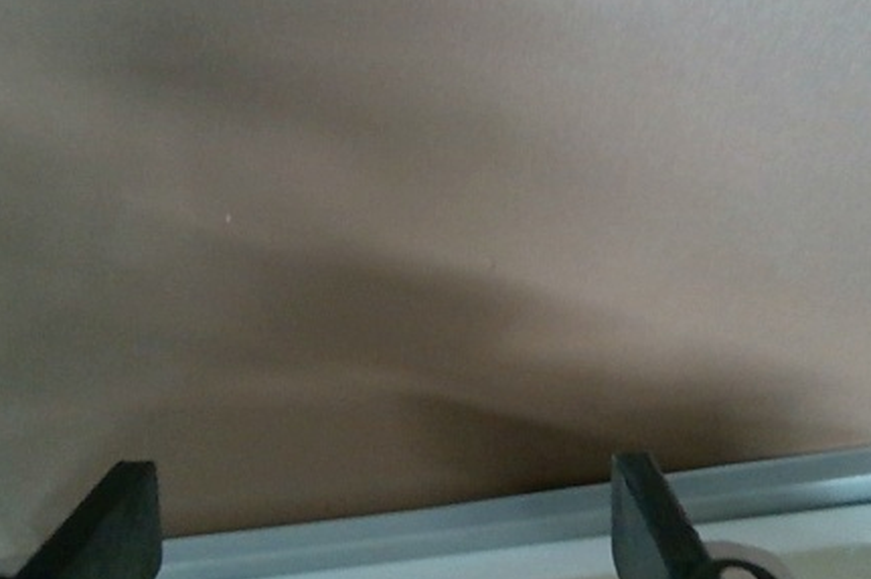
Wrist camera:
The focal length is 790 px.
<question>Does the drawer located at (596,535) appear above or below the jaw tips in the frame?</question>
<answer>below</answer>
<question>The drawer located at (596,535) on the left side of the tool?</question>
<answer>no</answer>
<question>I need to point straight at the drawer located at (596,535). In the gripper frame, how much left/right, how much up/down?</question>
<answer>right by 0.050 m, down by 0.031 m</answer>
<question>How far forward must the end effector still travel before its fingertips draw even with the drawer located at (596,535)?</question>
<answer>~0.031 m</answer>
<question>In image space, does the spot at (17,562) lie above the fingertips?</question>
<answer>no</answer>
